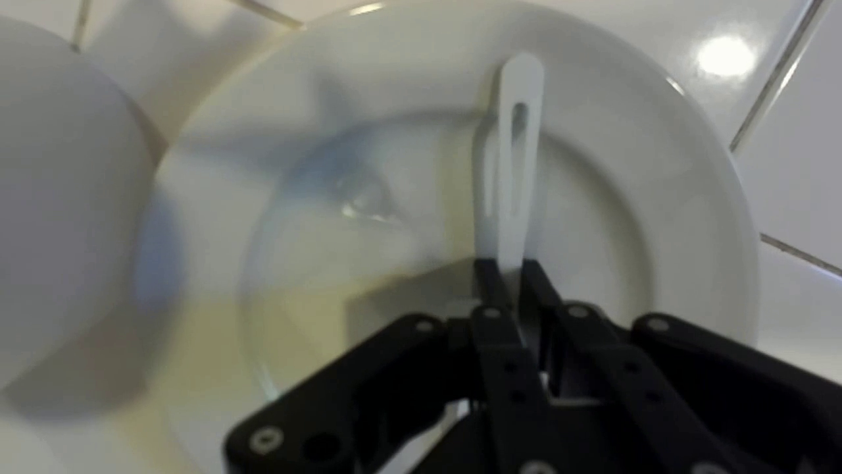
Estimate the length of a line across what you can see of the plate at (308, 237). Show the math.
Actual span ≈ 19.5 cm
Edge pixels: (136, 276), (715, 136)
Span in the image = √((715 - 136)² + (276 - 136)²) = 596 px
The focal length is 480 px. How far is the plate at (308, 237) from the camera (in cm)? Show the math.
Depth = focal length × actual span / span in the image = 480 × 19.5 / 596 = 15.7 cm
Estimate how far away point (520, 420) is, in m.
0.081
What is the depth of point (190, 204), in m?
0.160
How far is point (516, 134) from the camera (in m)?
0.155
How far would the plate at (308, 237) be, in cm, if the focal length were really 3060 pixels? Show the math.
Depth = focal length × actual span / span in the image = 3060 × 19.5 / 596 = 100.1 cm
